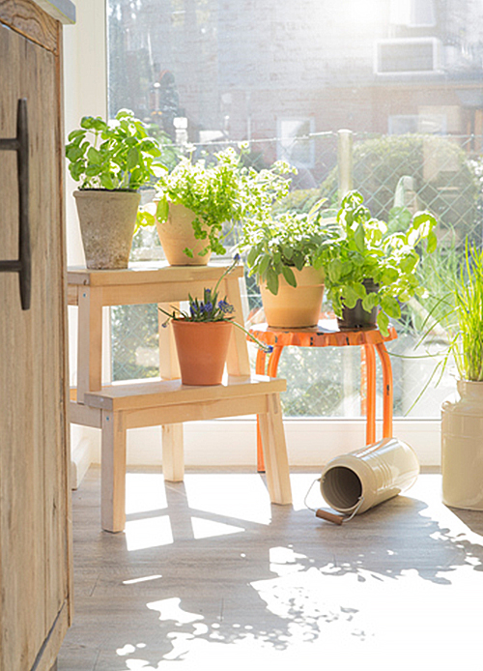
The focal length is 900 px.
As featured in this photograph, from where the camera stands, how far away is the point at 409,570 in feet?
7.06

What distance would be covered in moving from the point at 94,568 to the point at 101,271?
79 cm

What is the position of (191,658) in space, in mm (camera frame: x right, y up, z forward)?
(-95, -616, 1711)

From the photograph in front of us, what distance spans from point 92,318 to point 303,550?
2.73 feet

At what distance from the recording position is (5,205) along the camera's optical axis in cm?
122

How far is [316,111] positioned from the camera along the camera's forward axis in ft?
10.2

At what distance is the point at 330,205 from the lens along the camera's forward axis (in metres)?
3.16

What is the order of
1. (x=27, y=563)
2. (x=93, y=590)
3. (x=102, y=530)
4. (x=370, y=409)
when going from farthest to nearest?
(x=370, y=409) → (x=102, y=530) → (x=93, y=590) → (x=27, y=563)

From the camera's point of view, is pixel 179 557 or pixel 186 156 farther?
pixel 186 156

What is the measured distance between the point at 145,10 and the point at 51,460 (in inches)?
80.4

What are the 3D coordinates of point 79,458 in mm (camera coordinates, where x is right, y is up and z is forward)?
(-538, -409, 2982)

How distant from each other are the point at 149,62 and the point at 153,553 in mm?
1710

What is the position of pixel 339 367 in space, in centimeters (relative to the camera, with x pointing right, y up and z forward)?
(35, -12, 322)

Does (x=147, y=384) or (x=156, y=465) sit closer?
(x=147, y=384)

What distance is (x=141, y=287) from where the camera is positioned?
251cm

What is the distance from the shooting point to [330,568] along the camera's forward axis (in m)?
2.17

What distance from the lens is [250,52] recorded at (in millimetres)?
3096

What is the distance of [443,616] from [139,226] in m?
1.45

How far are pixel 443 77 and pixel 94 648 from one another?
2.22 metres

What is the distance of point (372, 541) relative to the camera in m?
2.35

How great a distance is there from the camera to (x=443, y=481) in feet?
8.80

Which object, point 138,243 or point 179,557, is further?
point 138,243

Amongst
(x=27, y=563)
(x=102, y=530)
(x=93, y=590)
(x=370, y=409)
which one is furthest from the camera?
(x=370, y=409)
